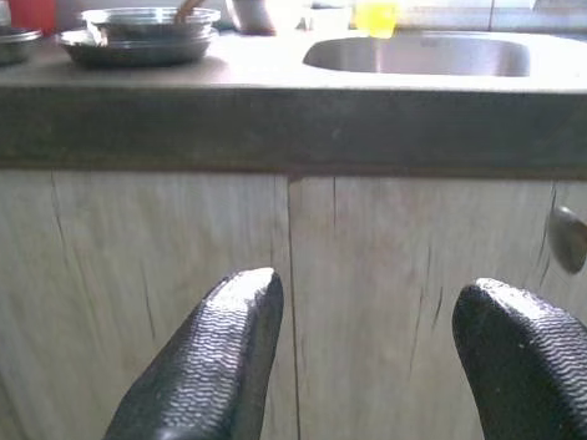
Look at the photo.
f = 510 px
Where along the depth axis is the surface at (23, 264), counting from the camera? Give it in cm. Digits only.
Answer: 62.0
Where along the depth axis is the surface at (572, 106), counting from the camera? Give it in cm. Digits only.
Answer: 44.1
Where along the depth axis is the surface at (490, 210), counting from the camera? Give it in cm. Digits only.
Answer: 51.1
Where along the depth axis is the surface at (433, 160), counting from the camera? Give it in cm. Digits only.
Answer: 48.1
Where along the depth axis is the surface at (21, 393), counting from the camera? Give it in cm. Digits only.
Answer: 72.9
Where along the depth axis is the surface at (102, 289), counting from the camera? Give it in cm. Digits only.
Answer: 62.3
